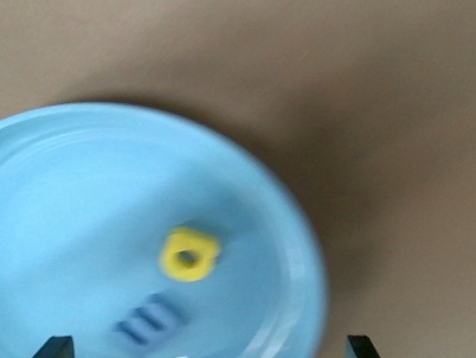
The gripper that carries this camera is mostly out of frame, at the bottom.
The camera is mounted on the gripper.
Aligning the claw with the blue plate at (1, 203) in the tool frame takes 4.0 inches to the left and 1.7 inches up.
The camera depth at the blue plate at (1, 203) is 8.5 inches.
